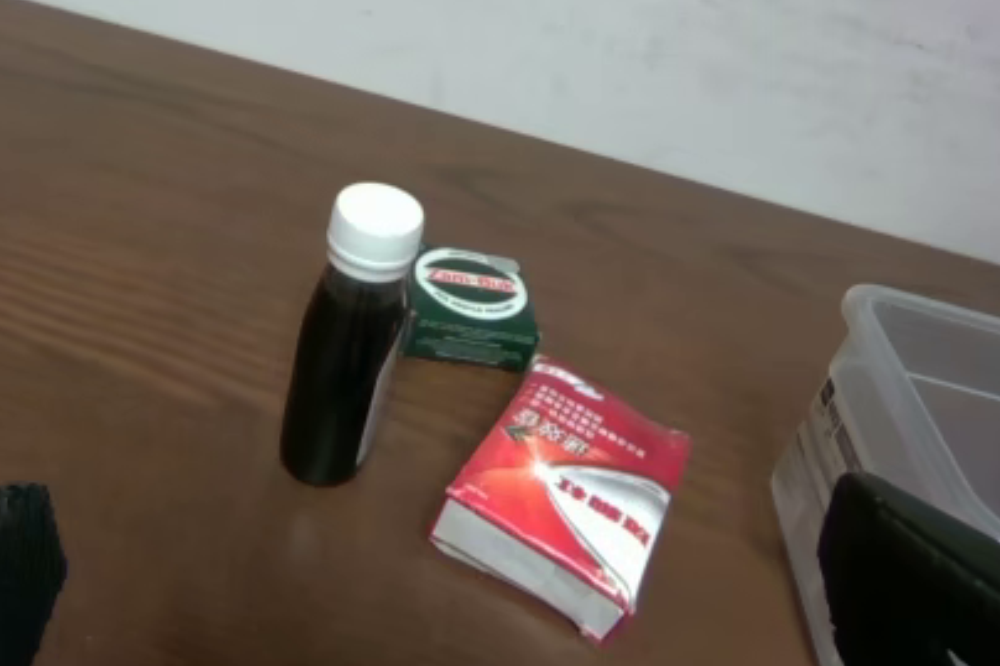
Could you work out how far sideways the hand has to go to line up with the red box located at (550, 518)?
Right 4.3 cm
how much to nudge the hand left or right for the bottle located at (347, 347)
Left 2.5 cm
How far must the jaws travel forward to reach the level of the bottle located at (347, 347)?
15.2 cm
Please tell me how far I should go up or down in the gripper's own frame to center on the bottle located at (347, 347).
Down 7.9 cm
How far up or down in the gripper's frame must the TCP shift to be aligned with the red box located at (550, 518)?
Down 13.1 cm
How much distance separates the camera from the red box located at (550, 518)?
26.8 cm
